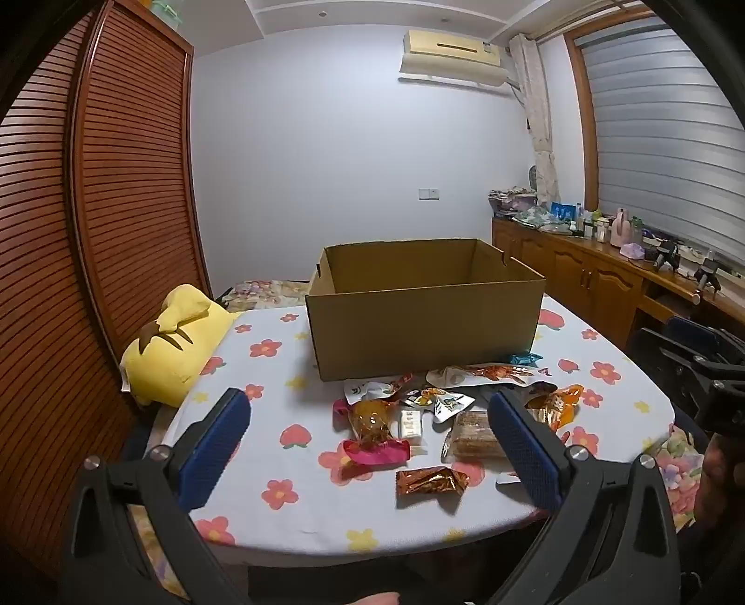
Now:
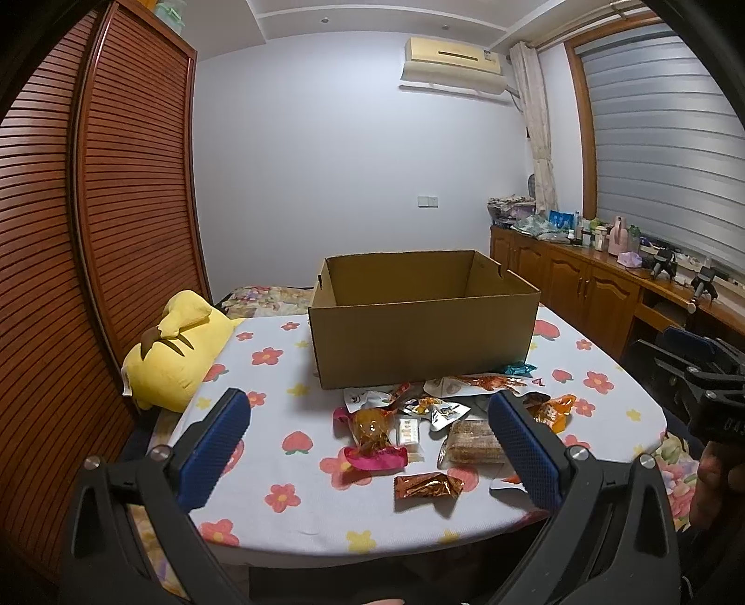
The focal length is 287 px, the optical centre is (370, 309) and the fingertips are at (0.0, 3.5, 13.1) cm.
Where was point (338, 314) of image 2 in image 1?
[337, 302]
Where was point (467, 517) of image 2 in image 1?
[473, 514]
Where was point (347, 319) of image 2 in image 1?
[346, 308]
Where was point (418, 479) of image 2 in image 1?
[421, 474]
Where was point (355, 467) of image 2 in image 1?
[355, 461]
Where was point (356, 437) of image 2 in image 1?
[356, 430]
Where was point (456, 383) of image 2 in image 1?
[460, 373]
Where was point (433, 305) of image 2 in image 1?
[435, 292]
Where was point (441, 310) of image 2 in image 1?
[443, 298]
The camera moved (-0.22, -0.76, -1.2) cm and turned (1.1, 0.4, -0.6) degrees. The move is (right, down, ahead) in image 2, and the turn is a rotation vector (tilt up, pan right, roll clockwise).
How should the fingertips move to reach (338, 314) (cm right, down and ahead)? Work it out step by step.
In image 1: (337, 302)
Lens distortion: small
Without the rotation = (337, 302) rotated by (-1.1, -0.4, 0.6) degrees = (335, 307)
Parallax in y = 307 - 314 = -7 px, too small to triangulate
Depth by eye ≈ 32.5 cm
Right of the camera = (x - centre x) · depth / focal length = (338 - 370) · 32.5 / 287 = -3.6 cm
Down from the camera = (y - centre y) · depth / focal length = (314 - 309) · 32.5 / 287 = 0.6 cm
From the fingertips = (right, down, depth) - fingertips = (-3.6, 0.6, 32.5) - (0.0, 3.5, 13.1) = (-3.6, -2.9, 19.4) cm
Between the fingers? no
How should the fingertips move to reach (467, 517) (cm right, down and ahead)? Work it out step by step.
In image 1: (473, 514)
Lens distortion: too large to triangulate
Depth by eye ≈ 19.4 cm
Right of the camera ≈ 8.7 cm
Down from the camera ≈ 18.6 cm
From the fingertips = (right, down, depth) - fingertips = (8.7, 18.6, 19.4) - (0.0, 3.5, 13.1) = (8.7, 15.1, 6.3) cm
Between the fingers? no
